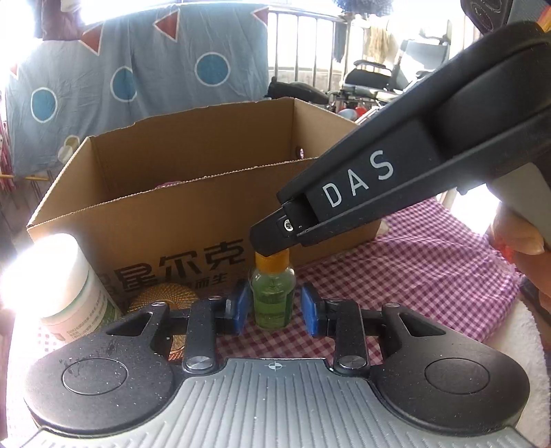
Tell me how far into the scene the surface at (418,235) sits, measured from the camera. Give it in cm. 27.8 cm
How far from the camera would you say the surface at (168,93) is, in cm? 122.2 cm
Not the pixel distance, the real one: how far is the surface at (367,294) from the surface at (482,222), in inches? 40.6 in
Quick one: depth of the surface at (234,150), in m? 0.354 m
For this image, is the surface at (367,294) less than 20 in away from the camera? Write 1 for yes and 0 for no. 1
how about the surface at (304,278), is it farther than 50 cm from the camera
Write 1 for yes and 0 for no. 0
